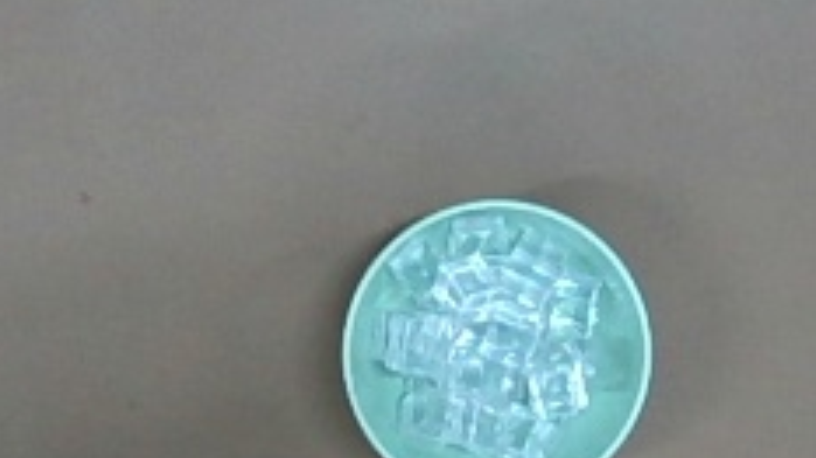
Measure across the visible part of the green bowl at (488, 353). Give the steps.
Physical size ≈ 13.3 cm
Edges: (344, 353), (649, 353)
Size in pixels = 649 - 344 = 305 px
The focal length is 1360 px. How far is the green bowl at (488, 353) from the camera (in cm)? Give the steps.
Depth = focal length * physical size / size in pixels = 1360 * 13.3 / 305 = 59.3 cm
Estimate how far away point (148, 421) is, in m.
0.641
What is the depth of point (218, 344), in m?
0.641
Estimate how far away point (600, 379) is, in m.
0.600
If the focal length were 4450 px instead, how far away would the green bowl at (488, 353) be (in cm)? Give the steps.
Depth = focal length * physical size / size in pixels = 4450 * 13.3 / 305 = 194.0 cm
